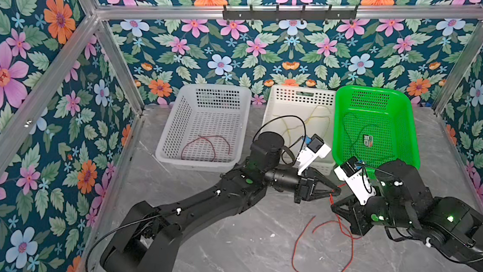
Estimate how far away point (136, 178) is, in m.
1.035
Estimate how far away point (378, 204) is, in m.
0.604
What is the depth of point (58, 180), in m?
0.826
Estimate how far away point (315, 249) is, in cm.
88.1
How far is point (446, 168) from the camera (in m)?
1.053
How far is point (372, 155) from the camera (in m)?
1.074
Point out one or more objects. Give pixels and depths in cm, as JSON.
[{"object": "green cable", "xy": [352, 142], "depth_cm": 110.5}, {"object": "black hook bar", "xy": [251, 15], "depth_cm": 93.4}, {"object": "green plastic basket", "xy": [376, 125], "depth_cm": 115.8}, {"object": "white mesh basket", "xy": [207, 125], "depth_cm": 115.6}]
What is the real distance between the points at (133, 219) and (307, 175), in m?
0.345
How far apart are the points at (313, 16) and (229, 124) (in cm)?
47.5
